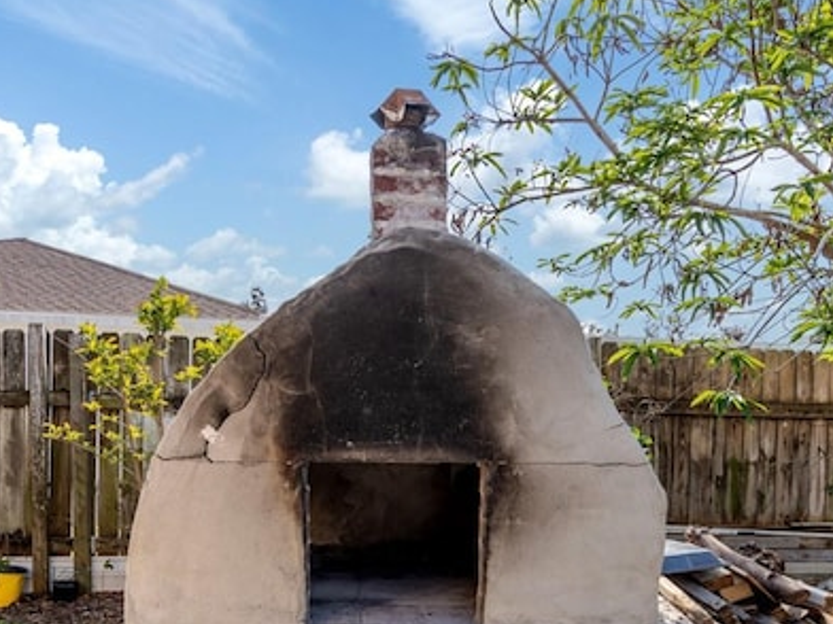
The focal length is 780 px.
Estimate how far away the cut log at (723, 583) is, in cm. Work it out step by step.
Edges: (704, 571), (750, 599)
Real size: about 26.8 cm
Size in the image = sqrt((750 - 704)^2 + (599 - 571)^2) = 54 px
Distance = focal length * real size / size in the image = 780 * 26.8 / 54 = 387.1 cm
